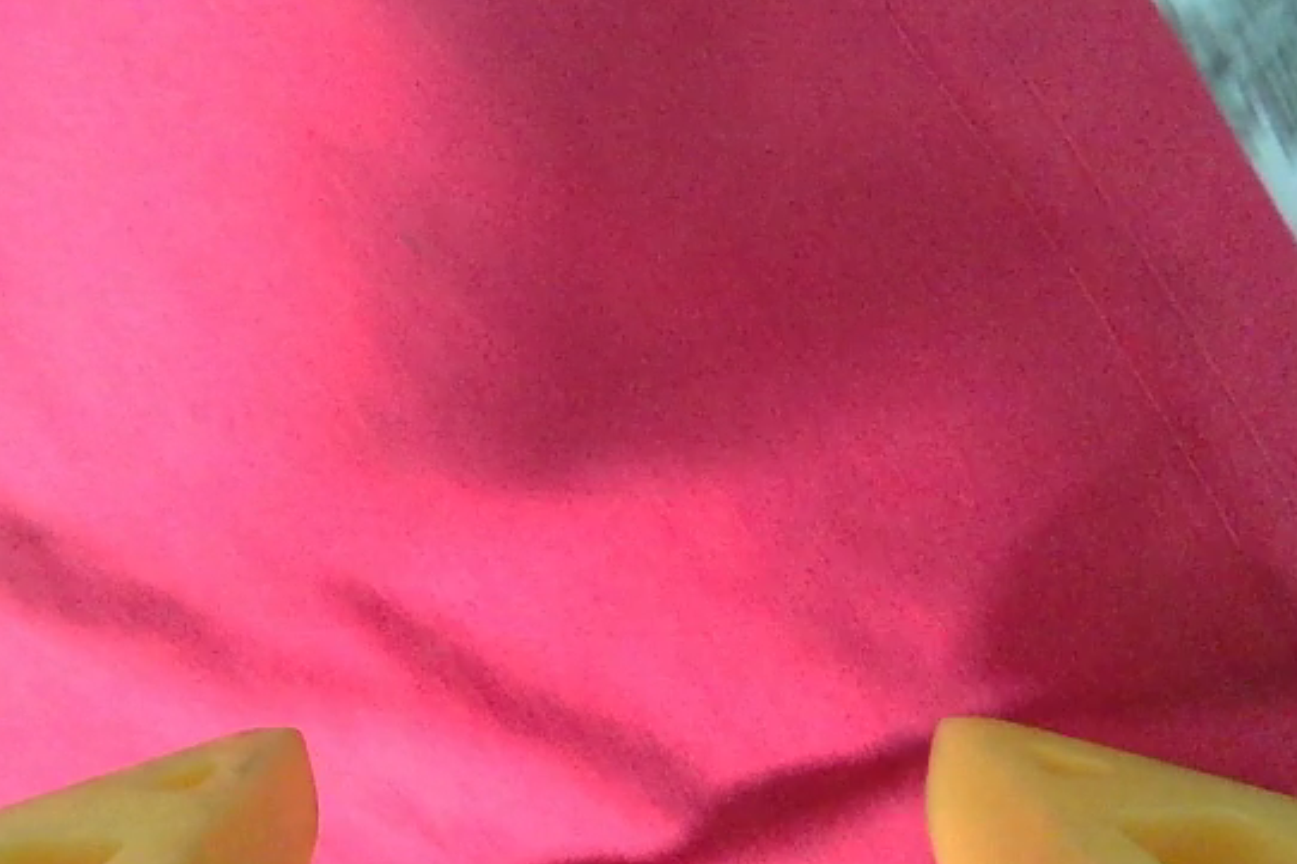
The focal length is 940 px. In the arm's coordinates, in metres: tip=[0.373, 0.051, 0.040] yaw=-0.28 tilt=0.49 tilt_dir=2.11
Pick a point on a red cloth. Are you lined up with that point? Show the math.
Red cloth: pixel (599, 329)
Where the gripper would land: (693, 672)
Offset right in the image ≈ -0.011 m
Offset up in the image ≈ 0.044 m
Image right, in the arm's axes = (cos(yaw), sin(yaw)) = (cos(-0.28), sin(-0.28)) = (0.961, -0.276)
Image up, in the arm's axes = (-sin(yaw), cos(yaw)) = (0.276, 0.961)
Move = offset right × image right + offset up × image up = -0.011 × (0.961, -0.276) + 0.044 × (0.276, 0.961) = (0.002, 0.045) m
New position = tip + move = (0.373, 0.051) + (0.002, 0.045) = (0.375, 0.096) m
Distance to move = √(0.002² + 0.045²) = 0.045 m
Lined up (within 0.02 m)? 0.045 ≥ 0.02, so no
